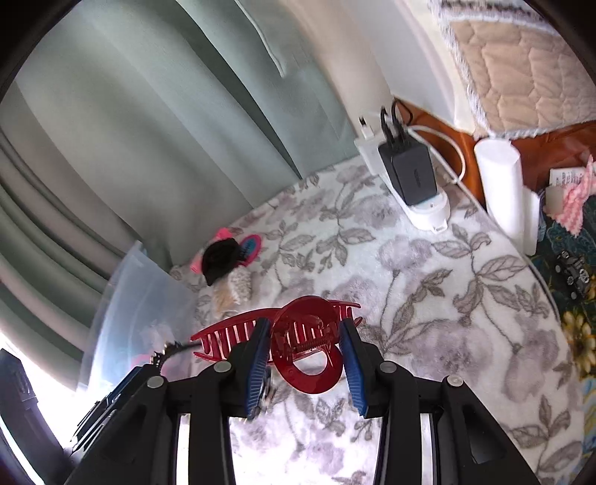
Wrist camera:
how far between the spot at pixel <306, 331> and the spot at pixel <348, 346>
Use centimetres.
The distance is about 3.1 centimetres.

I need to know: is the spot at pixel <377, 82> over 20 centimetres from the camera? Yes or no?
Yes

Estimate the true distance between the spot at pixel <307, 133> and the spot at pixel <377, 82>. Use centimetres.
I'd say 15.6 centimetres.

